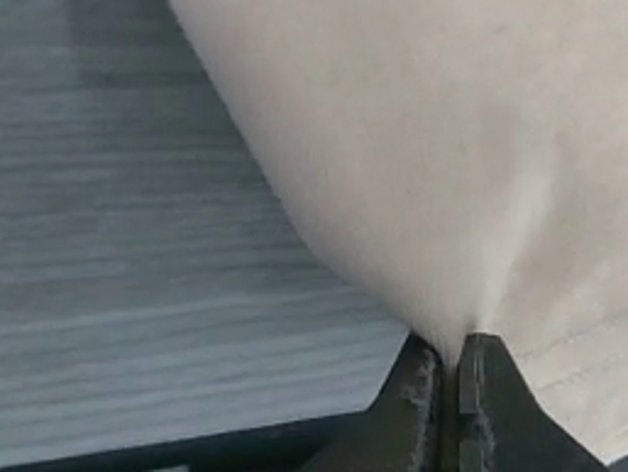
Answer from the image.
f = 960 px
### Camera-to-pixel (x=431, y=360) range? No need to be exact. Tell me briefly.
Approximately 134 millimeters.

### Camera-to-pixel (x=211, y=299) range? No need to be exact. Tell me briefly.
Approximately 190 millimeters.

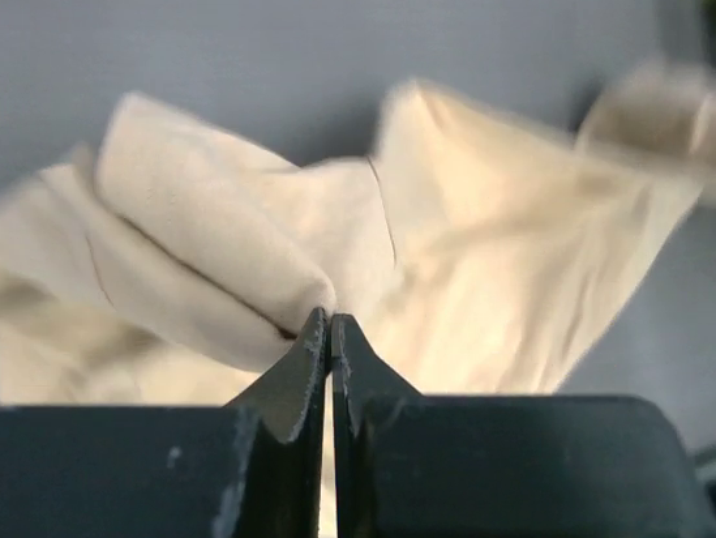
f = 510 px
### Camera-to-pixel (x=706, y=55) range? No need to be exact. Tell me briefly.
Approximately 498 millimeters.

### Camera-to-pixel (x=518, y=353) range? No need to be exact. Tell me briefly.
Approximately 383 millimeters.

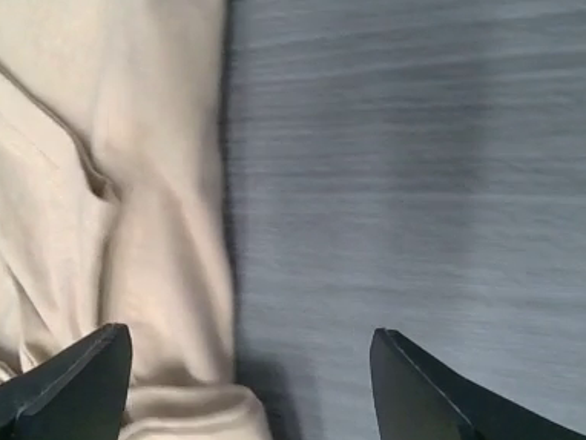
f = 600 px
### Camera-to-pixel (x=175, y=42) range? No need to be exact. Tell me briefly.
Approximately 224 millimeters.

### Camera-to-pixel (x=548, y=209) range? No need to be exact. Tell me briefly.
Approximately 192 millimeters.

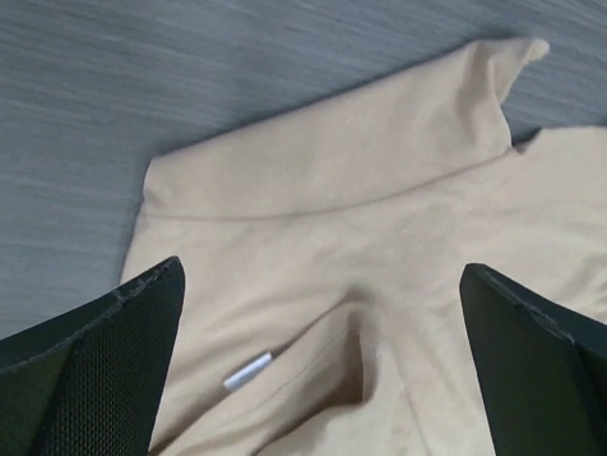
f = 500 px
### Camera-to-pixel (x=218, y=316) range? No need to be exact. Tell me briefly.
Approximately 284 millimeters.

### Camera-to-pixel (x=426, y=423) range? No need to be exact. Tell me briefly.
Approximately 345 millimeters.

